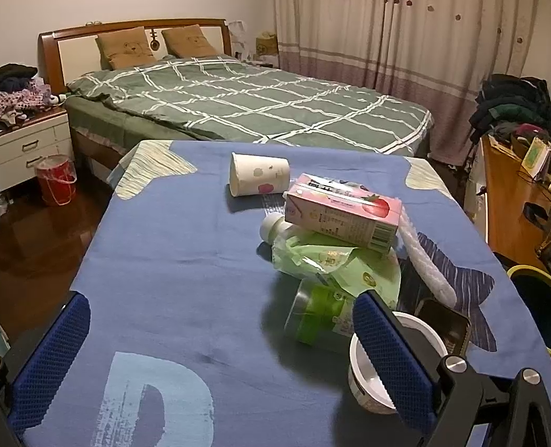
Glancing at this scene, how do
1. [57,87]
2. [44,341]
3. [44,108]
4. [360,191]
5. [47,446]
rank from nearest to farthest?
1. [44,341]
2. [47,446]
3. [360,191]
4. [44,108]
5. [57,87]

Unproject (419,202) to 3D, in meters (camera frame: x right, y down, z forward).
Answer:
(0.262, -0.034, 0.541)

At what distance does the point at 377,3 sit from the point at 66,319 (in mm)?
3427

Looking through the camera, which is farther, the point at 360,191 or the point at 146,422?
the point at 360,191

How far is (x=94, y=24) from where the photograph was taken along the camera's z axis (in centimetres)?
176.6

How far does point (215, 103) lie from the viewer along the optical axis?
5.203 ft

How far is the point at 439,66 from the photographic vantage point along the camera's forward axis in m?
2.486

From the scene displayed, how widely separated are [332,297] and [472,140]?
257.6 centimetres

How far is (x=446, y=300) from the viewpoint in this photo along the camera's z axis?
1.030 feet

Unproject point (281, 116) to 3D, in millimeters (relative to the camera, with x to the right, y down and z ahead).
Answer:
(39, -510, 1492)

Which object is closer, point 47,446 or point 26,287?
point 47,446

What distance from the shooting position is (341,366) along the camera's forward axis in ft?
0.912

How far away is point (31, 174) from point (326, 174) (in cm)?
185.4

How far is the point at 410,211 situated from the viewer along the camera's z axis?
0.514m

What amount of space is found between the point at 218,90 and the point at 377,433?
194.1 centimetres

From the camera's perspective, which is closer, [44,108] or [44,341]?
[44,341]

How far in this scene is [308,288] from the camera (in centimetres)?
28.3

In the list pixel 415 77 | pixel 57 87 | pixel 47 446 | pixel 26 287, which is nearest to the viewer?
pixel 47 446

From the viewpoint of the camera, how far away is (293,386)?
256 millimetres

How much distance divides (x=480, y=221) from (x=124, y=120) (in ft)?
5.435

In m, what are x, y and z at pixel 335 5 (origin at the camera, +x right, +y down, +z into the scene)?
(0.722, -2.197, 2.731)

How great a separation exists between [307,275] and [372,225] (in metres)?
0.086

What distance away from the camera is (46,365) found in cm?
6.8
